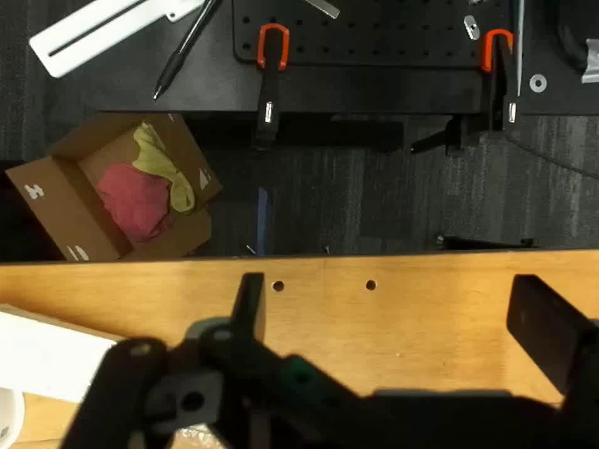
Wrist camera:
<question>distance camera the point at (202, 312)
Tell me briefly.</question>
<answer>About 38.6 cm.</answer>
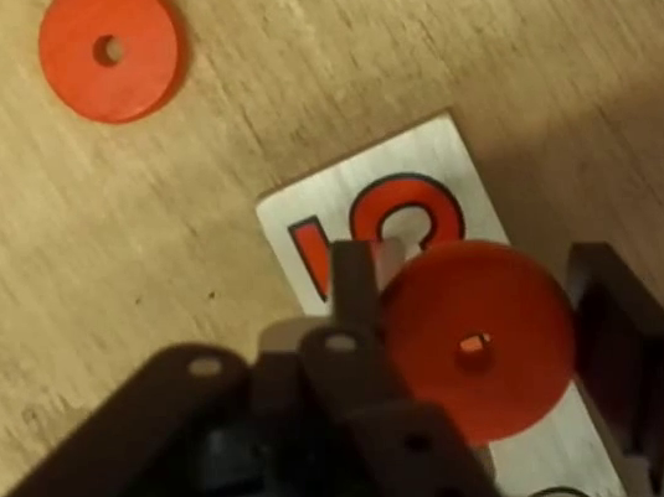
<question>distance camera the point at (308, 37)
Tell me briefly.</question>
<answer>About 22.5 cm.</answer>
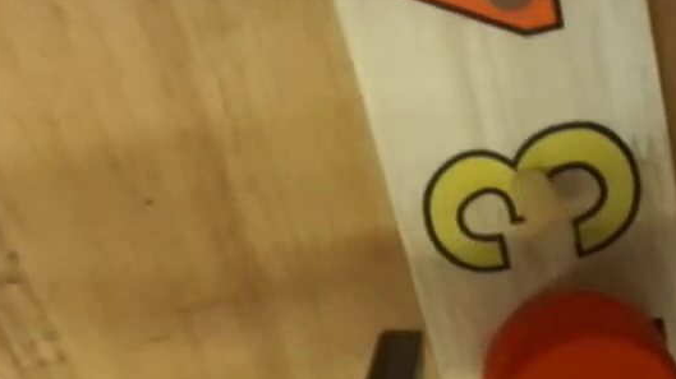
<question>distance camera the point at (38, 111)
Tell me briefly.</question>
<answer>About 18.9 cm.</answer>
